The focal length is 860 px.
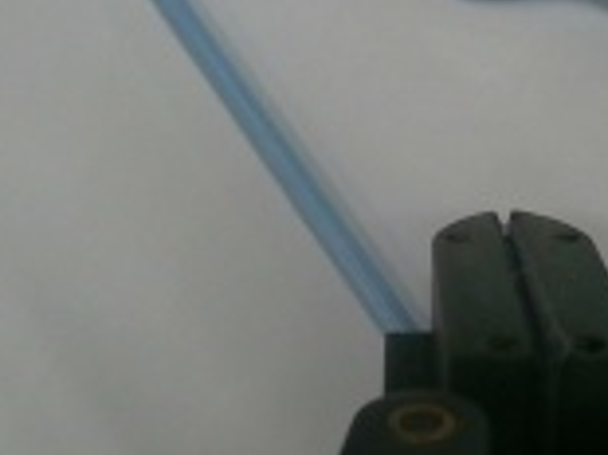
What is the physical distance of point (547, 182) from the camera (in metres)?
0.11

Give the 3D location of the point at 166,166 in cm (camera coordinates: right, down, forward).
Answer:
(-2.0, -0.9, 13.4)

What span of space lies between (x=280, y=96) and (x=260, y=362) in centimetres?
3.9

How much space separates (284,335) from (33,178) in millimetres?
51

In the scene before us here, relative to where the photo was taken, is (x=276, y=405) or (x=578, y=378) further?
(x=276, y=405)

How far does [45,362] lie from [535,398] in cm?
8.7

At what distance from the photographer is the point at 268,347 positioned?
12.1 centimetres

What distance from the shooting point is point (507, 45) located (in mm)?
117

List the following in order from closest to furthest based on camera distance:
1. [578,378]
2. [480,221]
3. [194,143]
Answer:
[578,378], [480,221], [194,143]

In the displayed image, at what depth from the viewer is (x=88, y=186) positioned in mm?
139

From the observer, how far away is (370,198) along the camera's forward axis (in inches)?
4.73

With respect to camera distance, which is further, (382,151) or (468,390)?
(382,151)

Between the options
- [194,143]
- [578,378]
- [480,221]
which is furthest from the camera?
[194,143]

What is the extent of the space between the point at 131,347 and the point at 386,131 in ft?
0.16

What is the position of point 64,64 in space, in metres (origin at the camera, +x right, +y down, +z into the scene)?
(-0.038, -0.026, 0.145)

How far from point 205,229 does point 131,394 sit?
0.03 m

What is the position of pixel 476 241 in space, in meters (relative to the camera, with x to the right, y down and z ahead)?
(0.019, 0.002, 0.093)

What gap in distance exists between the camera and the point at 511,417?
0.07m

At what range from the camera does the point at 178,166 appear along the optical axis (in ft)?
0.44

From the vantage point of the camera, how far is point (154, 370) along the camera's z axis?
0.419 ft

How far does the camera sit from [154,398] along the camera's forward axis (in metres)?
0.13

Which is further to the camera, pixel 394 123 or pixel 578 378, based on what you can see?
pixel 394 123

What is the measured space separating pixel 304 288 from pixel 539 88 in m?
0.04
